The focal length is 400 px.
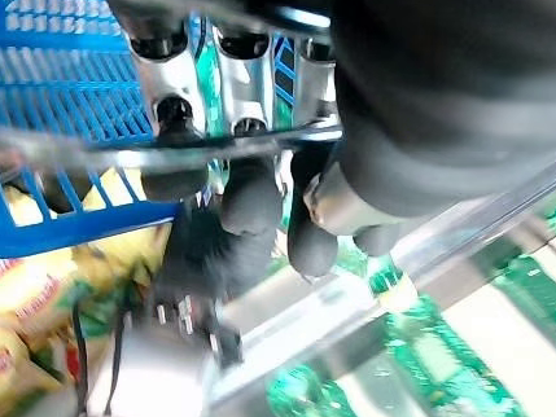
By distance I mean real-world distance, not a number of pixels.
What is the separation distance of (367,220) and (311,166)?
1.28 inches

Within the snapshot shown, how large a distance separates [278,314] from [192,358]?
0.136 meters

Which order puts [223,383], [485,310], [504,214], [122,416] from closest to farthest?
1. [122,416]
2. [223,383]
3. [504,214]
4. [485,310]

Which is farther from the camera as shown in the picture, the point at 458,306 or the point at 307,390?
the point at 458,306

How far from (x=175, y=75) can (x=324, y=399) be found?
36.6 centimetres

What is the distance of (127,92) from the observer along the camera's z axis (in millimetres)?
371

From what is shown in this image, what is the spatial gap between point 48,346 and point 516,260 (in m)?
0.750

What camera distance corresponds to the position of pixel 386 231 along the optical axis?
0.128 meters

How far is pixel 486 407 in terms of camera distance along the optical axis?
1.409ft

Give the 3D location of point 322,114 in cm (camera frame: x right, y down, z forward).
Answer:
(1.4, -3.0, 13.6)

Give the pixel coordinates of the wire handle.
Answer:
(95,153)

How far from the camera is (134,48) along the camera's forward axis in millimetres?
116

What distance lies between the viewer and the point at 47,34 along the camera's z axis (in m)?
0.343

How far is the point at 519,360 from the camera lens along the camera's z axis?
0.583 meters

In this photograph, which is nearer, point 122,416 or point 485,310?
point 122,416

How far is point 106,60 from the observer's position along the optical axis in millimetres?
374

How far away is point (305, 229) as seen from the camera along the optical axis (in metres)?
0.124

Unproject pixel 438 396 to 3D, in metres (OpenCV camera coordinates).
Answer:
(0.195, 0.230, 0.492)
